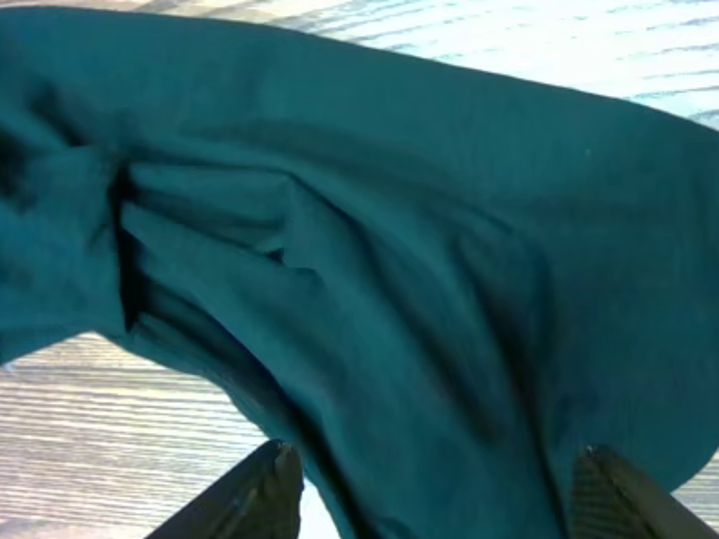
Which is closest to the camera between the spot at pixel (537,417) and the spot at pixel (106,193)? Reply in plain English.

Looks like the spot at pixel (537,417).

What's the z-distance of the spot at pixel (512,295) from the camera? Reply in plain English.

It's about 26.4 centimetres away.

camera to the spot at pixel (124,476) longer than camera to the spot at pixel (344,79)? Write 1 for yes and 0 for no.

1

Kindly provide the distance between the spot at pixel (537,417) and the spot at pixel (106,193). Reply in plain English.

The distance is about 23.4 centimetres.

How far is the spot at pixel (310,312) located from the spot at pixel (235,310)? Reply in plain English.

Straight line: 3.6 centimetres.

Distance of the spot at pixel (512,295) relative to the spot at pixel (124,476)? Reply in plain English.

Approximately 23.4 centimetres.

